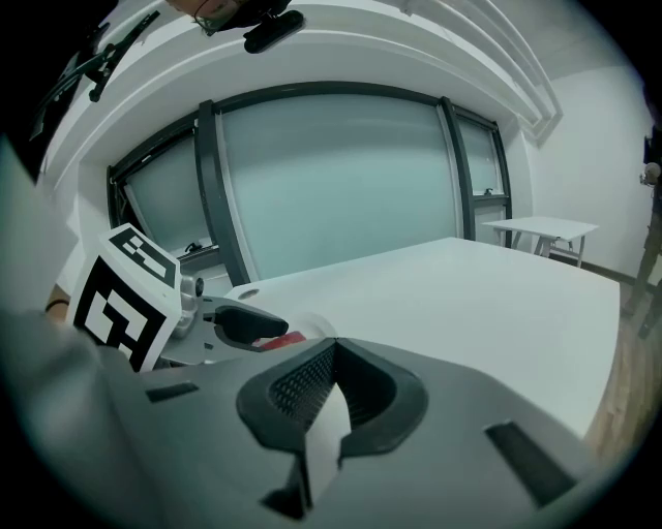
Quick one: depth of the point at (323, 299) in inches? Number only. 13.3
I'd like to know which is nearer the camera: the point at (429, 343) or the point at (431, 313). point at (429, 343)
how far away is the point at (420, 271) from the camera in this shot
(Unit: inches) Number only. 14.3
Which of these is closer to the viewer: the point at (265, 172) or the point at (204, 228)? point at (265, 172)
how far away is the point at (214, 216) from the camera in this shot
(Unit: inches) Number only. 25.8
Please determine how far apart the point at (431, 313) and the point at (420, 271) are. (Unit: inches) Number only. 6.5
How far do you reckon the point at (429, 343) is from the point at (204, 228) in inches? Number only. 51.2
